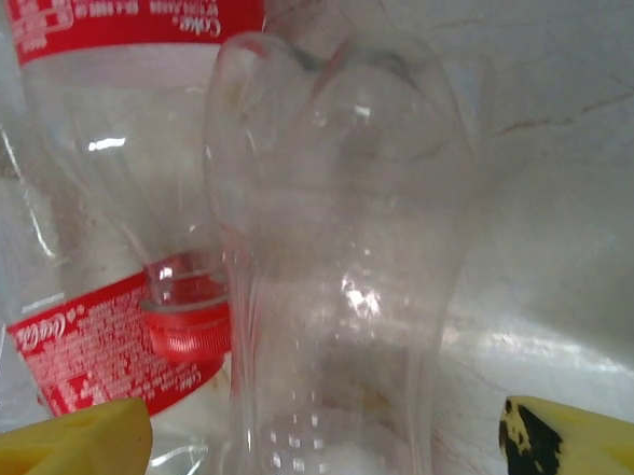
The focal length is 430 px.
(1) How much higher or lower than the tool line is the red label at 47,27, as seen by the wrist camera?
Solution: Jog 3.0 inches up.
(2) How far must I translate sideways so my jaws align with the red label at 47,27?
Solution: Close to 2.2 inches left.
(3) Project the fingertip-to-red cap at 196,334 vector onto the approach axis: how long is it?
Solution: Close to 1.3 inches.
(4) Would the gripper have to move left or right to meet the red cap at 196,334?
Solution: Left, no doubt.
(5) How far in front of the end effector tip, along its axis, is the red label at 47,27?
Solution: Approximately 1.1 inches.
